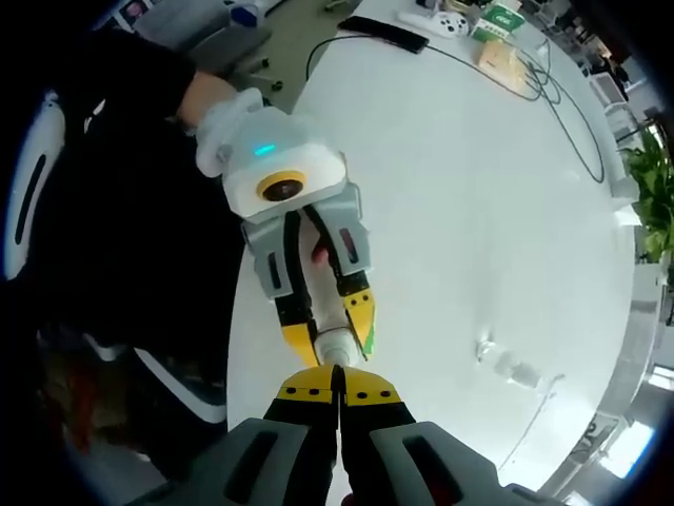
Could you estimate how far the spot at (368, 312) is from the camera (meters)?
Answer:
Roughly 0.154 m.
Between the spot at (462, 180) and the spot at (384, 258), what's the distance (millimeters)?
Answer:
Looks like 147 mm.
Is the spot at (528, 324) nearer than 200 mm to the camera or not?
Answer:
no
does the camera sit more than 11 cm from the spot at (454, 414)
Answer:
yes
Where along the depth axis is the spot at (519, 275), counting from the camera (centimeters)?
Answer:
Estimated at 24.9 cm.
